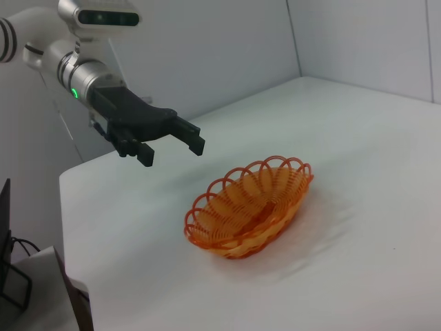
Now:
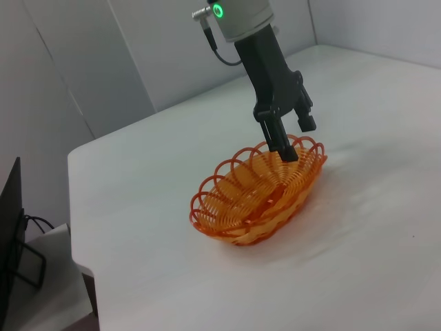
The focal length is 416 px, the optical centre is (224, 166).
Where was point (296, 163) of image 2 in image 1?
[285, 183]
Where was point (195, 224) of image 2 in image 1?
[189, 237]
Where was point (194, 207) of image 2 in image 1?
[188, 222]
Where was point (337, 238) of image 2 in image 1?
[324, 251]
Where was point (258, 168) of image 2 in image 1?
[248, 187]
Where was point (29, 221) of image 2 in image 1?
[16, 243]
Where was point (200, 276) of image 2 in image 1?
[194, 287]
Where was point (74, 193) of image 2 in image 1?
[67, 212]
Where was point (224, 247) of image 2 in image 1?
[216, 260]
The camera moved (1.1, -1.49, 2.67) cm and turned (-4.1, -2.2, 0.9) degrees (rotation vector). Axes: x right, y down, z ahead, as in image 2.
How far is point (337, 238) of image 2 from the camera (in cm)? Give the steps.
Match in image 1: (324, 251)
Lens distortion: small
Without the rotation = (324, 251) rotated by (4.1, 2.2, -0.9) degrees = (341, 219)
Disparity in y = 219 - 238 = -19 px
Pixels from centre = 219 - 166 = 53 px
Depth = (focal length × move down - pixels from centre × move ahead) / disparity = (416 × (-1.49) - 53 × 2.67) / (-19) = (-619.84 - 141.51) / (-19) = -761.35 / (-19) = 40.1 cm
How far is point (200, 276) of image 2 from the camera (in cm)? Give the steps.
Match in image 1: (194, 287)
Lens distortion: small
Without the rotation = (194, 287) rotated by (4.1, 2.2, -0.9) degrees = (212, 255)
Disparity in y = 255 - 276 = -21 px
Pixels from centre = 255 - 166 = 89 px
Depth = (focal length × move down - pixels from centre × move ahead) / disparity = (416 × (-1.49) - 89 × 2.67) / (-21) = (-619.84 - 237.63) / (-21) = -857.47 / (-21) = 40.8 cm
